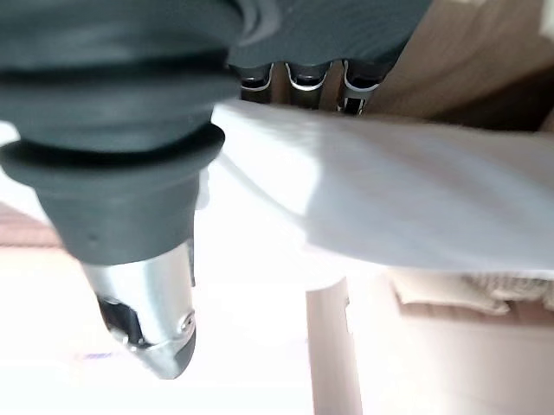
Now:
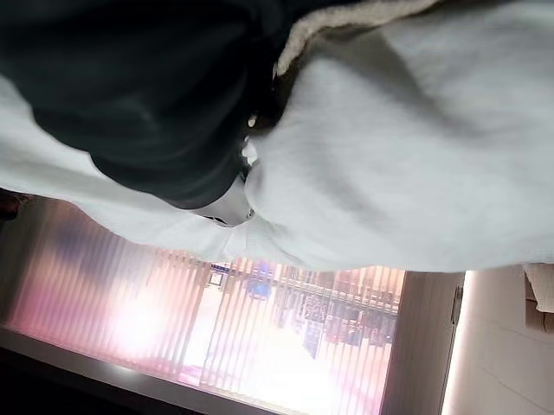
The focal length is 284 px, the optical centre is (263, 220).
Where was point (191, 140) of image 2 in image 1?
out of view
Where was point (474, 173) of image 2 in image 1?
out of view
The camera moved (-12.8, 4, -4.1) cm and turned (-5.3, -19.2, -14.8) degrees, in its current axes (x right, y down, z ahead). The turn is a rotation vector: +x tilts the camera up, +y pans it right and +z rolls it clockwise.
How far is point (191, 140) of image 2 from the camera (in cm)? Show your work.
Match in image 1: out of view, so can't triangulate
Depth ≈ 7.4 cm
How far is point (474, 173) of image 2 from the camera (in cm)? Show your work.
Match in image 1: out of view, so can't triangulate
Depth ≈ 7.0 cm
